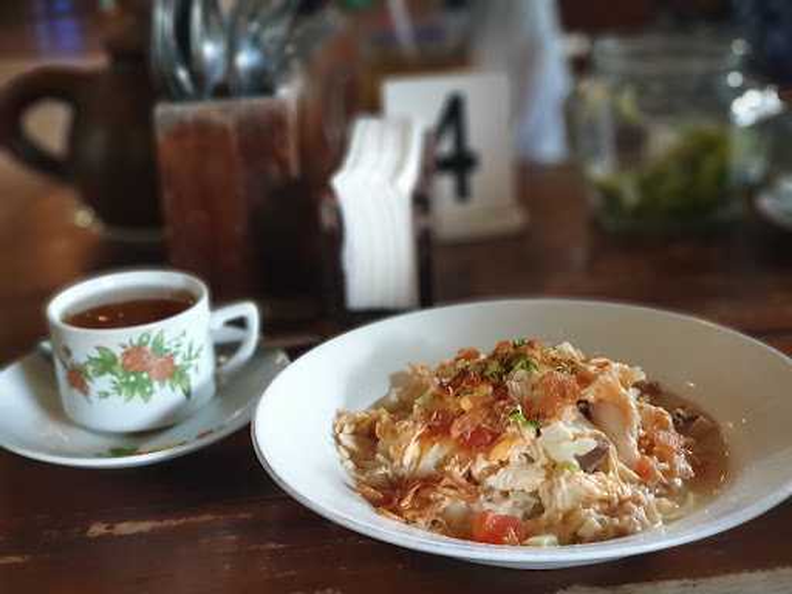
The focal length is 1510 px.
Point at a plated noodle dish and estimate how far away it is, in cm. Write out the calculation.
Location: (532, 447)
Edge pixels: (337, 441), (724, 454)
Span in pixels = √((724 − 337)² + (454 − 441)²) = 387 px
Physical span ≈ 16.0 cm
Distance from the camera = focal length × physical span ÷ span in pixels = 1510 × 16.0 ÷ 387 = 62.4 cm
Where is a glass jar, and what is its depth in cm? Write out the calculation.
Location: (669, 132)
Edge pixels: (662, 36), (676, 229)
Span in pixels = √((676 − 662)² + (229 − 36)²) = 194 px
Physical span ≈ 12.4 cm
Distance from the camera = focal length × physical span ÷ span in pixels = 1510 × 12.4 ÷ 194 = 96.5 cm
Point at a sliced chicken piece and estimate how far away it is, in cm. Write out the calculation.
Location: (614, 415)
Edge pixels: (599, 376), (634, 466)
Span in pixels = √((634 − 599)² + (466 − 376)²) = 97 px
Physical span ≈ 4.0 cm
Distance from the camera = focal length × physical span ÷ span in pixels = 1510 × 4.0 ÷ 97 = 62.3 cm
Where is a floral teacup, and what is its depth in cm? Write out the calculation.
Location: (143, 351)
Edge pixels: (56, 370), (259, 325)
Span in pixels = √((259 − 56)² + (370 − 325)²) = 208 px
Physical span ≈ 9.5 cm
Distance from the camera = focal length × physical span ÷ span in pixels = 1510 × 9.5 ÷ 208 = 69.0 cm
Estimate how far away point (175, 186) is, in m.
0.840
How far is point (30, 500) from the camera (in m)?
0.667
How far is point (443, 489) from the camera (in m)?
0.608
